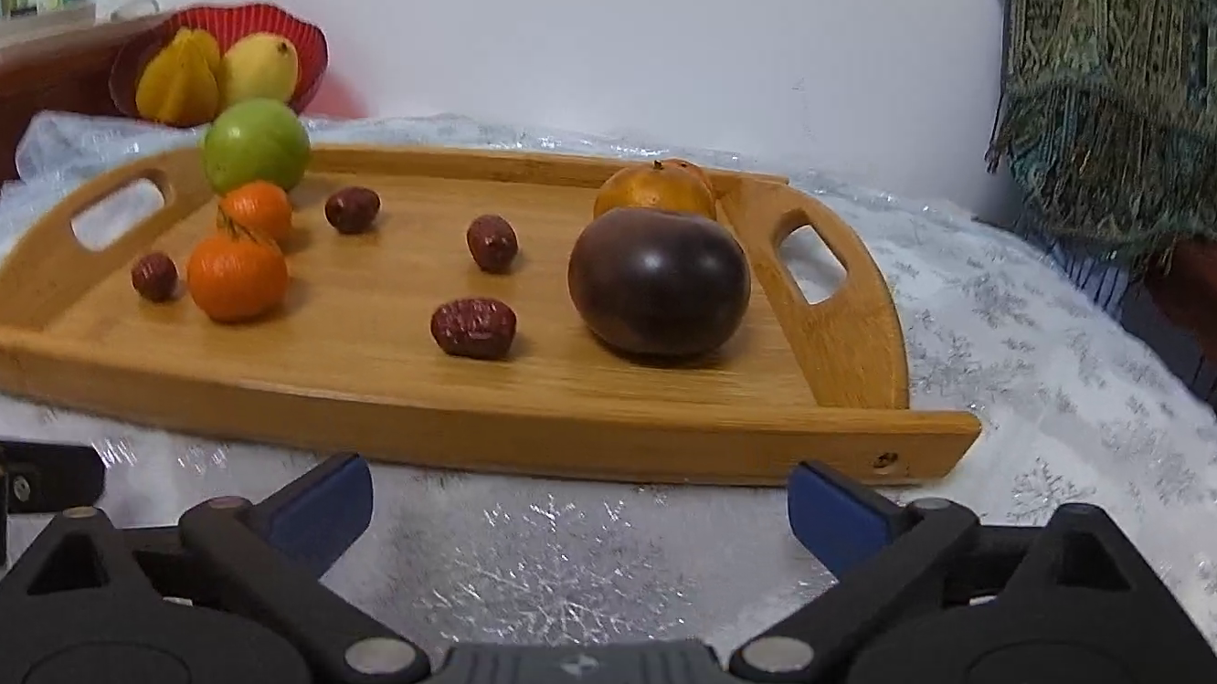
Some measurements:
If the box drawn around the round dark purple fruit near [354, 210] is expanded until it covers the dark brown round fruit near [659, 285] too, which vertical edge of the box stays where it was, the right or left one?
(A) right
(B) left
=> (B)
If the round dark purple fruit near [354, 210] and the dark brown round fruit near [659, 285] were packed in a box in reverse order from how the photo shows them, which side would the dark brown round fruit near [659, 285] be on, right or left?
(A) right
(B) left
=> (B)
